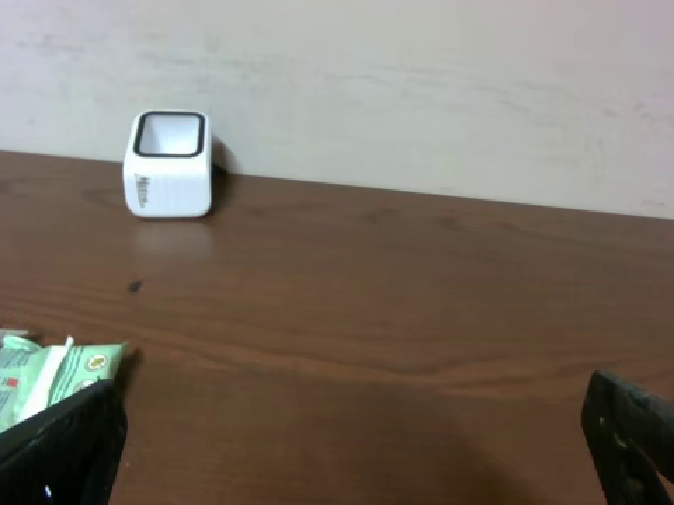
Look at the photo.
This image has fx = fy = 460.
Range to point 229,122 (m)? 0.589
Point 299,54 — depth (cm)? 53.8
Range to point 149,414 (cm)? 28.5
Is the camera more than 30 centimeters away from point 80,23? Yep.
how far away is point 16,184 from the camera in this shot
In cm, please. 54.7
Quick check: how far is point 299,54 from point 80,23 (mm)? 264
